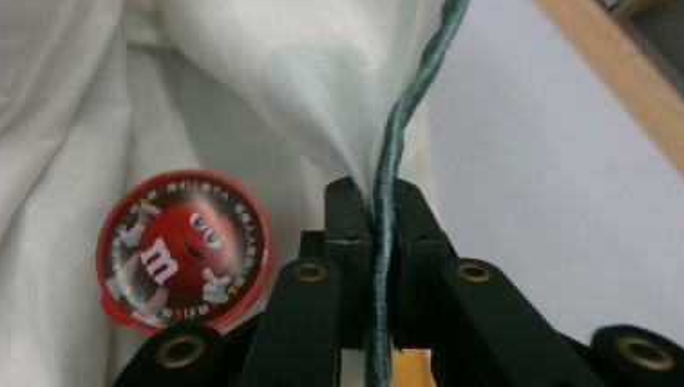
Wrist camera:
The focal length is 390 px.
Tell me the distance between the camera and the spot at [344, 212]. Answer in m. Round it. About 0.09 m.
Tell me how far into the scene the teal-edged cloth seen at [406, 111] sits, measured from the camera. Answer in m. Round it. About 0.11 m.
Pick the farther one: the spot at [315, 264] or the spot at [207, 275]. The spot at [207, 275].
